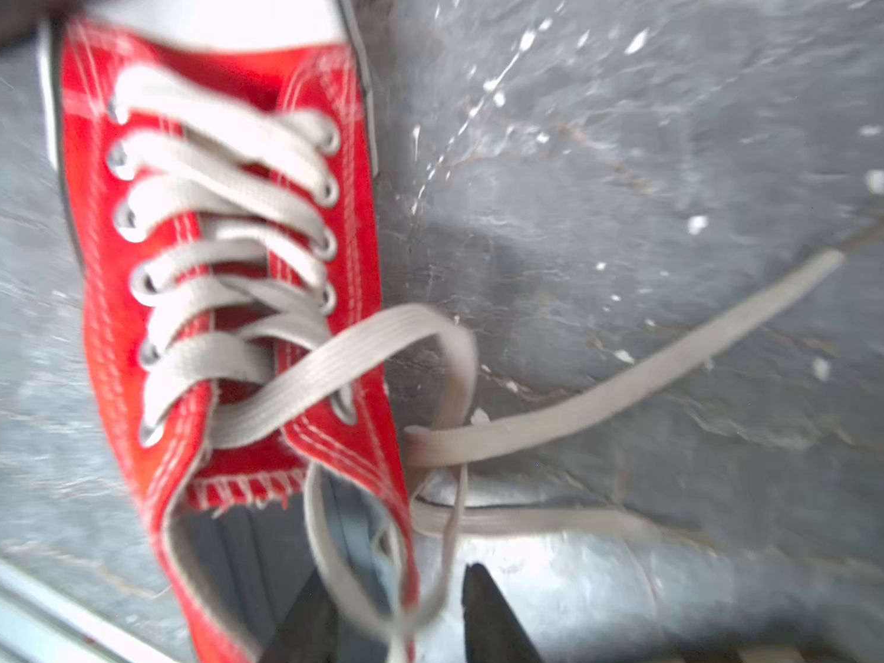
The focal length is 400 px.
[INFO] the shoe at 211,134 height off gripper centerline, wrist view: Up by 89 millimeters
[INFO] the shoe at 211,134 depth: 104 millimeters
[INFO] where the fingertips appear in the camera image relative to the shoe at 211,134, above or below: Below
